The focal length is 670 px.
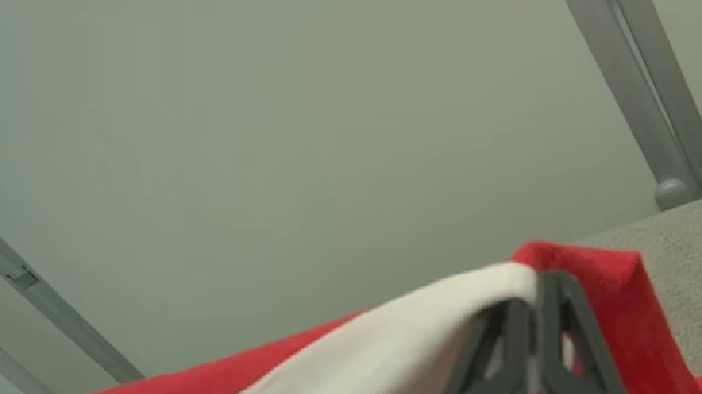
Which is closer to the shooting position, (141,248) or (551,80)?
(551,80)

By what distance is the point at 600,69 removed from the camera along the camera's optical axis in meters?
0.637

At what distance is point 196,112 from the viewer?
816 mm

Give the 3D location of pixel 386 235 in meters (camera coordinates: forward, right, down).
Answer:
(0.825, 0.045, 0.047)

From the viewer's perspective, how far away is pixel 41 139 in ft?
2.984

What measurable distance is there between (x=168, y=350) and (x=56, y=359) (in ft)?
0.542

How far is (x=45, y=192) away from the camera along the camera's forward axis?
958 millimetres

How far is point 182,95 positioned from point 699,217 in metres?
0.606

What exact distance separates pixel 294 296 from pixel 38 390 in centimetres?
44.3

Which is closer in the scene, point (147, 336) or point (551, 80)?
point (551, 80)

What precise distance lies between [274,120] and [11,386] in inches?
23.50

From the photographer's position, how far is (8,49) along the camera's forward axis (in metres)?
0.851

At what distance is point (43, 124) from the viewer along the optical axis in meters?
0.896

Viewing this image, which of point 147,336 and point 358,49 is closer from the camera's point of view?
point 358,49

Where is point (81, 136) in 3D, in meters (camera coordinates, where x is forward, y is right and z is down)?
(0.889, -0.312, -0.070)

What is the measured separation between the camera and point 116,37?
79.8 cm

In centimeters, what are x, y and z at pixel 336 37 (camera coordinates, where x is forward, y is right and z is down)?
(71.2, -1.1, -16.3)

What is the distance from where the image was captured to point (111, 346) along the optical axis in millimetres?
1093

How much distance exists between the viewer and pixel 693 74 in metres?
0.610

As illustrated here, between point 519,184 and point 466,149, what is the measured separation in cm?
7.2

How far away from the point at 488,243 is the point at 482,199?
6.2 cm
